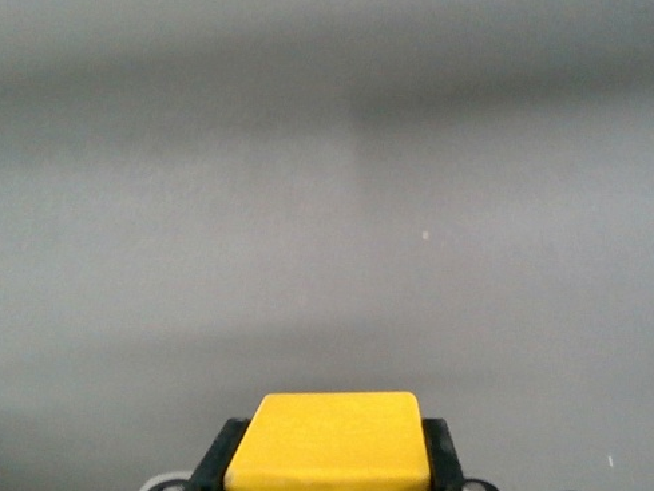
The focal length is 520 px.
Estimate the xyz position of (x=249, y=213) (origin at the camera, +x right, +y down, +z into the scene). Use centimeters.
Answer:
(-7.0, -2.9, 48.0)

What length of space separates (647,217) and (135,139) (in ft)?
1.497

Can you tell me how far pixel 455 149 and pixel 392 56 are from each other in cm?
9.5

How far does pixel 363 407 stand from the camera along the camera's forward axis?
0.479 feet

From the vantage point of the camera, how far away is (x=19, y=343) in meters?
0.543

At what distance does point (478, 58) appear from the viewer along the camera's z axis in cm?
42.9

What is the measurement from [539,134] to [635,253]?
0.418 ft

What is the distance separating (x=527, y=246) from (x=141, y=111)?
0.369 m

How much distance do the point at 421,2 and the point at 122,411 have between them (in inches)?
18.74

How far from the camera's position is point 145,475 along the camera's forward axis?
52.6 cm

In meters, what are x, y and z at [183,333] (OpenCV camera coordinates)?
(-0.137, 0.085, 0.503)

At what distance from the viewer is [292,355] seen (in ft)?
1.582

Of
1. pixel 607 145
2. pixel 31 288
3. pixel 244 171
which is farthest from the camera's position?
pixel 31 288

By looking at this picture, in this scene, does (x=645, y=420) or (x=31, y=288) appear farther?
(x=31, y=288)

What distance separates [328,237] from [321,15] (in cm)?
19.1

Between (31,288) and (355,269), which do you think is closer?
(355,269)

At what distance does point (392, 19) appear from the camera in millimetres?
442

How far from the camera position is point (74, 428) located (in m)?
0.539

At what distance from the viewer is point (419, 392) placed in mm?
460

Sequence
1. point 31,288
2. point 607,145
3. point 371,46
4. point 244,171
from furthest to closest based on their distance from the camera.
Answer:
point 31,288 > point 244,171 > point 371,46 > point 607,145

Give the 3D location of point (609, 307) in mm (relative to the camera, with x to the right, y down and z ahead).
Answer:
(239, 52, 421)

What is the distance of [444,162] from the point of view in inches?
17.34
